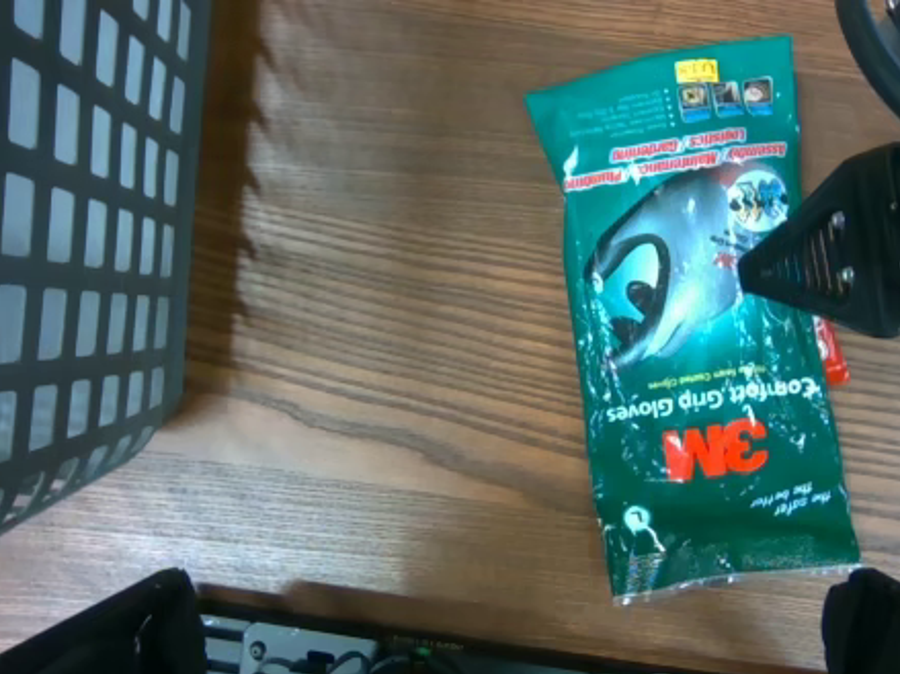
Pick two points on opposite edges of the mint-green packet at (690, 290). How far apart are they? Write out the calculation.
Actual size ≈ 28.4 cm
Opposite edges: (656, 56), (734, 578)
Size in pixels = √((734 − 656)² + (578 − 56)²) = 528 px
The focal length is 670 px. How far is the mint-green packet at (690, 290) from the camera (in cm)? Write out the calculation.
Depth = focal length × actual size / size in pixels = 670 × 28.4 / 528 = 36.0 cm
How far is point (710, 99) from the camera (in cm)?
33.9
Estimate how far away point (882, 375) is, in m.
0.382
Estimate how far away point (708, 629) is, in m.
0.392
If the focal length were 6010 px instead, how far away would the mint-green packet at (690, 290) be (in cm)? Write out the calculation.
Depth = focal length × actual size / size in pixels = 6010 × 28.4 / 528 = 323.3 cm
